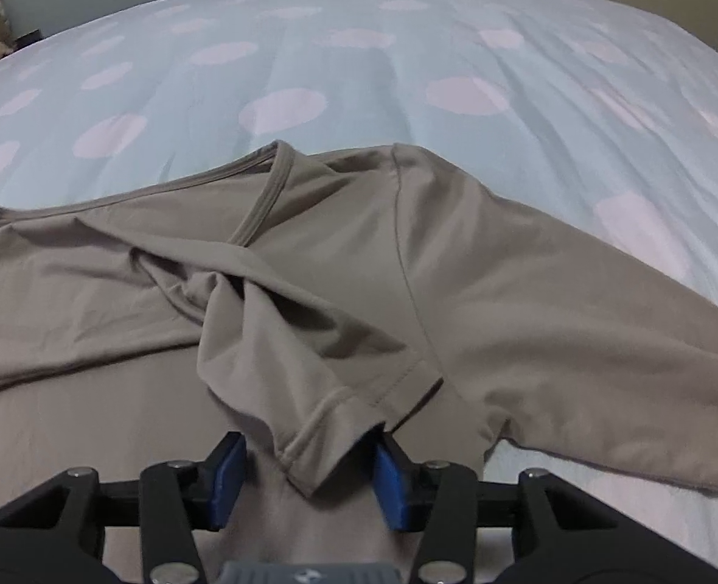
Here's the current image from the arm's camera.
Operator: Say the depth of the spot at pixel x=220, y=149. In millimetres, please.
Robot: 303
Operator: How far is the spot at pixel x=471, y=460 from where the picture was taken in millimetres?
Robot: 154
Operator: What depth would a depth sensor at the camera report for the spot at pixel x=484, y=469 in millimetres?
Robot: 156
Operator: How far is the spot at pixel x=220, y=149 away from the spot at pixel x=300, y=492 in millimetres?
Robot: 243
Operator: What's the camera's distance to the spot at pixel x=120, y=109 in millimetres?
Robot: 373
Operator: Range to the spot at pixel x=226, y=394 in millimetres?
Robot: 155
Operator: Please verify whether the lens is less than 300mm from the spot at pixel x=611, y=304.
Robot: Yep.
